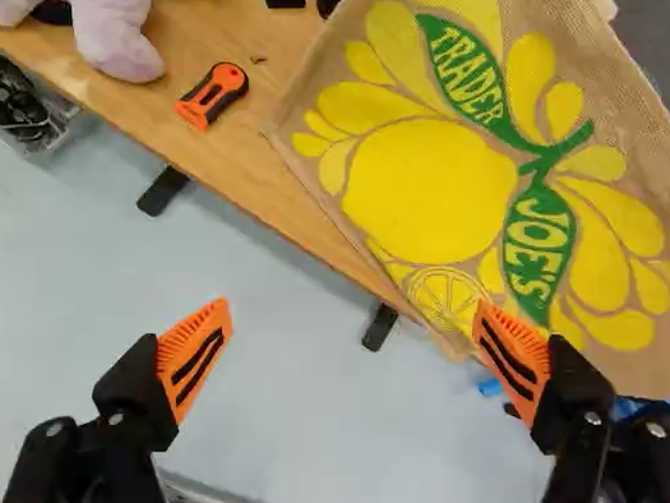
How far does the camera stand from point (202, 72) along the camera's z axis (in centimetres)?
40.9

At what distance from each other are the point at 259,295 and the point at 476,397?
2.956 feet

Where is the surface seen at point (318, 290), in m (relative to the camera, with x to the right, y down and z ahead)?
(-0.059, 0.132, 1.067)

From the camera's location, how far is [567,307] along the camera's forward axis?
0.276 m

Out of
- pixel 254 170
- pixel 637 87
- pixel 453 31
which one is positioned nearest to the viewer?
pixel 637 87

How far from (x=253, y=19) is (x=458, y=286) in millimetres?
477

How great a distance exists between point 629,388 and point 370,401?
0.916 meters

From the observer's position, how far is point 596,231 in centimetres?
23.8

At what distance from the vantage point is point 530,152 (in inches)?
9.82

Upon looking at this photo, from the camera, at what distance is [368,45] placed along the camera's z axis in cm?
25.2

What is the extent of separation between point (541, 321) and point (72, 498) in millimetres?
355

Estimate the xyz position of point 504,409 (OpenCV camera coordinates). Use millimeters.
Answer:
(671, 624, 1196)

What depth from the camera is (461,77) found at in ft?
0.793

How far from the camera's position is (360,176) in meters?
0.362

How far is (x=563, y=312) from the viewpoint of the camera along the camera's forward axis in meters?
0.280

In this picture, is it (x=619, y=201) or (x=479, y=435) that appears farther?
(x=479, y=435)

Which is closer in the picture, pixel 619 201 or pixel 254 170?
pixel 619 201

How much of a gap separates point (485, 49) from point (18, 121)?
1.095 m

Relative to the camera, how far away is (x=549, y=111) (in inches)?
8.79

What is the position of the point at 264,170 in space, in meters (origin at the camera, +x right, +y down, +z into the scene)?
(-0.094, -0.108, 0.408)

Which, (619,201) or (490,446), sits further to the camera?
(490,446)

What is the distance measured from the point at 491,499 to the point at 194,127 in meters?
1.512

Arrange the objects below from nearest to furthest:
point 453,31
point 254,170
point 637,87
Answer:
point 637,87 → point 453,31 → point 254,170
